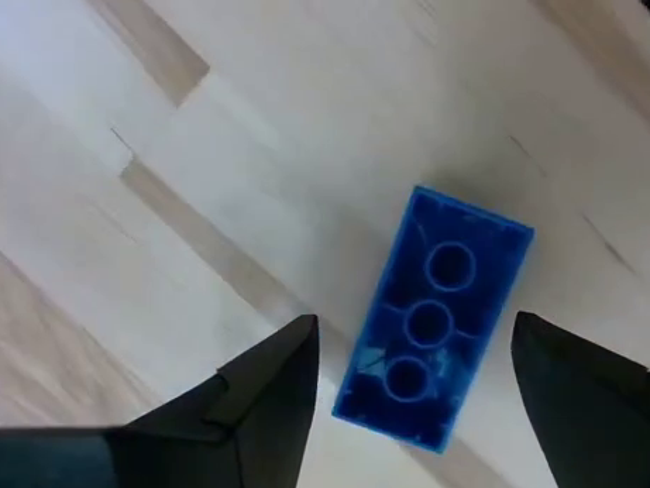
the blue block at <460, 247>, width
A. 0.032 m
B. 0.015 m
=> A. 0.032 m
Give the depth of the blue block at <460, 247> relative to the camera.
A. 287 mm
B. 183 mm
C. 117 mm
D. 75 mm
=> C. 117 mm
